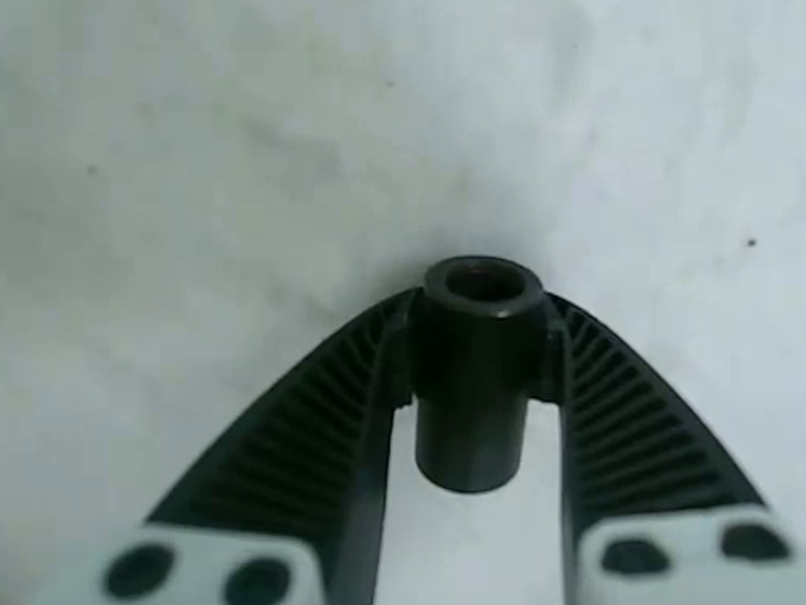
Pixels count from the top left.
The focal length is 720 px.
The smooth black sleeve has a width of 2.1 cm.
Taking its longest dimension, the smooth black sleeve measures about 4.1 cm.
